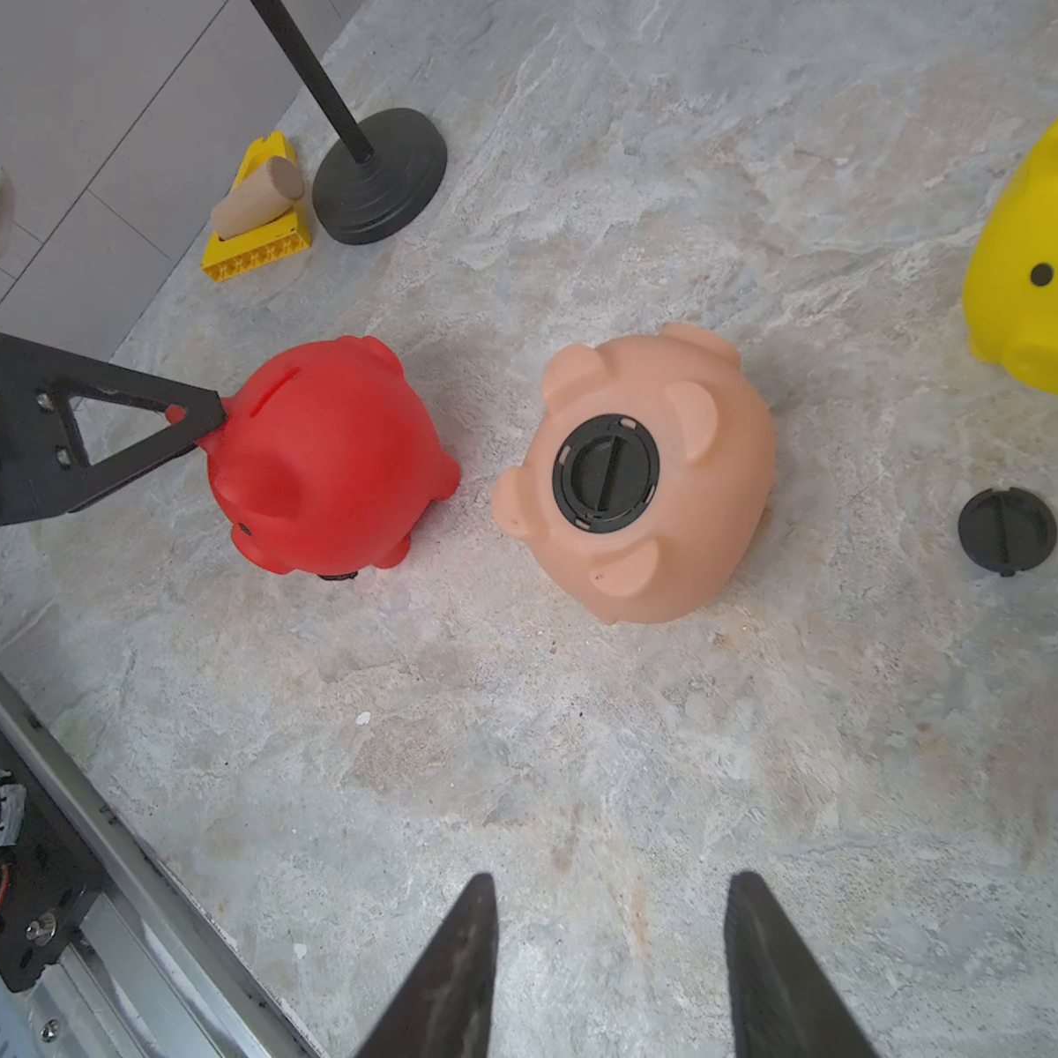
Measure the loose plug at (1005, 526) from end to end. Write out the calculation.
True size ≈ 3.7 cm
Edges: (992, 488), (1021, 571)
Size in pixels = √((1021 - 992)² + (571 - 488)²) = 88 px
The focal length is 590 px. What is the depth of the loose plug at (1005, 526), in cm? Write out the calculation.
Distance from the camera = focal length × true size / size in pixels = 590 × 3.7 / 88 = 24.8 cm
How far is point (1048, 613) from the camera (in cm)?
25.5
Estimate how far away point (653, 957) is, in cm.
25.7
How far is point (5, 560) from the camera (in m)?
0.47
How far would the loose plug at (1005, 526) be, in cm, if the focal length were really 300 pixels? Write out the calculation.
Distance from the camera = focal length × true size / size in pixels = 300 × 3.7 / 88 = 12.6 cm
